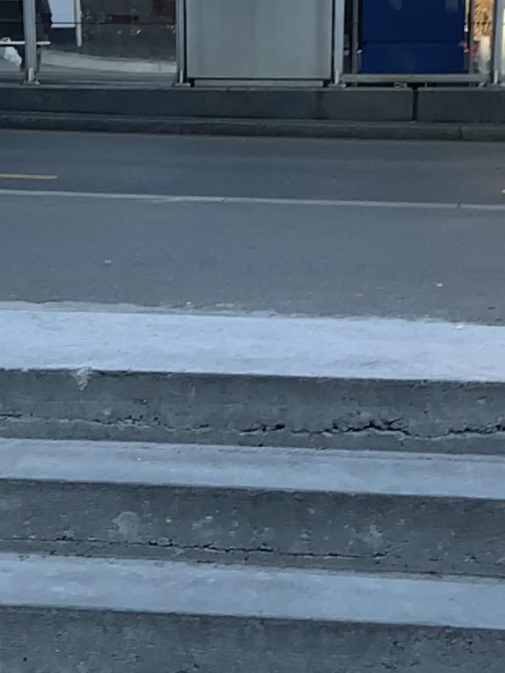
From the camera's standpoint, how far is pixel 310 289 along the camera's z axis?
3.75 metres

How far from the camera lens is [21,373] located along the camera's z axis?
10.2ft

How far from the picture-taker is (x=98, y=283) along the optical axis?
380cm

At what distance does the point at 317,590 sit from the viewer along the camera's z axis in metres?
2.56

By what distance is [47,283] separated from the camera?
12.5 ft

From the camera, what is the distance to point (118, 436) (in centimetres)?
297

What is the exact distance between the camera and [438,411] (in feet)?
9.76

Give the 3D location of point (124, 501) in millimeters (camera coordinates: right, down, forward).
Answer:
(-269, 347, 2843)

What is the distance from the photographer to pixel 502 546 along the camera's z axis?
2.70m

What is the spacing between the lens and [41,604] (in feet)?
8.58
